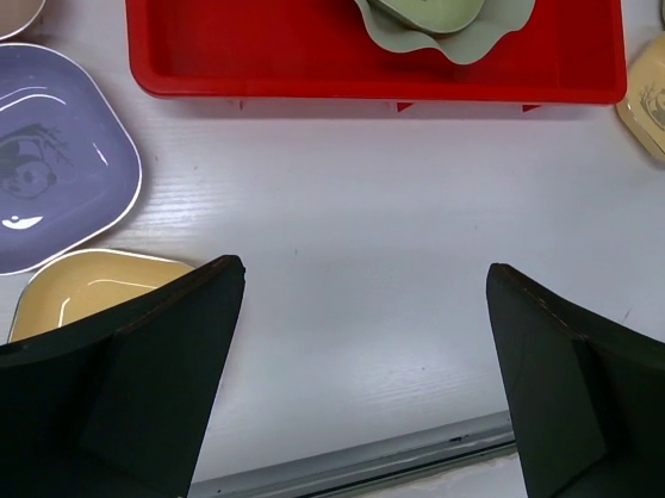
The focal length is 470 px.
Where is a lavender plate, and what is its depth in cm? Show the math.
Position in the image: (69, 161)
Endpoints: (70, 61), (70, 248)
Span in pixels = 248 - 61 = 187 px
Physical span ≈ 13.5 cm
Distance from the camera = focal length * physical span / span in pixels = 470 * 13.5 / 187 = 33.9 cm
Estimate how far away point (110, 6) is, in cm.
36.9
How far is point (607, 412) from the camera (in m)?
0.069
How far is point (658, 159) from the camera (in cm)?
56.5
